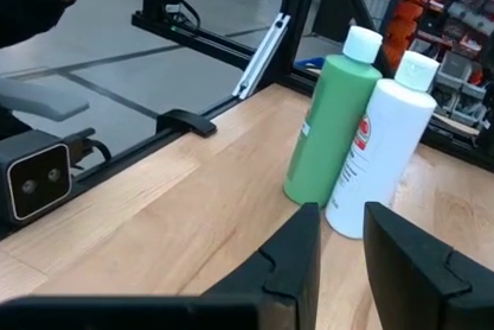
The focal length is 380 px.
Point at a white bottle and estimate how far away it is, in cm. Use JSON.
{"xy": [402, 106], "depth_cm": 27.9}
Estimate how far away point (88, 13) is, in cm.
322.5
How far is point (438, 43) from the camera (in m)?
2.126
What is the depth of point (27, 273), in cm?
22.3
